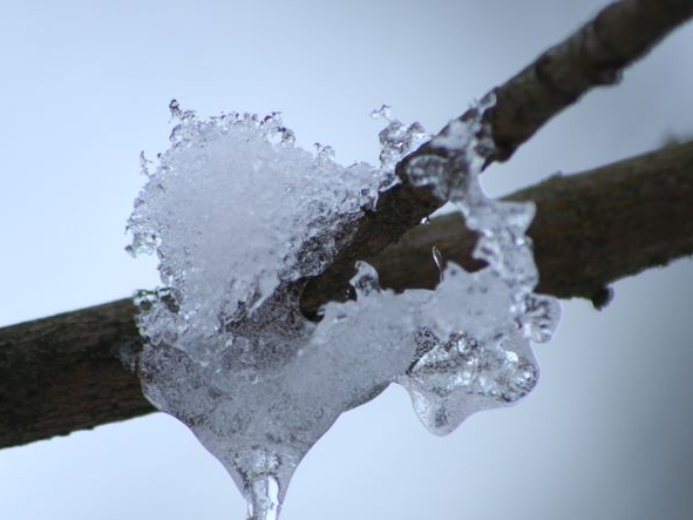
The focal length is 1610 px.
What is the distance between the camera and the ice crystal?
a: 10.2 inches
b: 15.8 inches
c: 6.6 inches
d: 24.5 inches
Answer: c
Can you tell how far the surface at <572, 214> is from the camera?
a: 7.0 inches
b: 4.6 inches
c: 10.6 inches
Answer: a
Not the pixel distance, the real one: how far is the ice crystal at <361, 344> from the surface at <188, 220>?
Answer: 0.9 inches.
